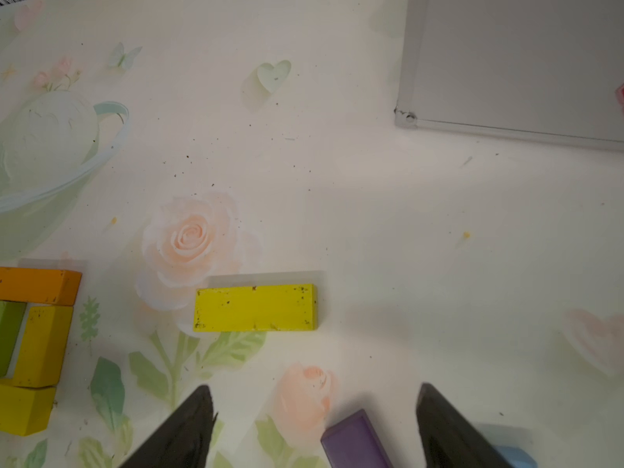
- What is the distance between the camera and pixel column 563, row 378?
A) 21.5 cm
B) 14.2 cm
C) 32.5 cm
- B) 14.2 cm
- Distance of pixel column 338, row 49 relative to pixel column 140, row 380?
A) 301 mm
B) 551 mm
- A) 301 mm
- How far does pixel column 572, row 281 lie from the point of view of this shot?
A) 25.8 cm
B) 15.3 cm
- B) 15.3 cm
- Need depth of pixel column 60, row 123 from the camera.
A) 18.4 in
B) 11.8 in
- B) 11.8 in
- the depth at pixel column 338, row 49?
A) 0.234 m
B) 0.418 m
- A) 0.234 m
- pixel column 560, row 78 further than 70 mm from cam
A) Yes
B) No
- A) Yes
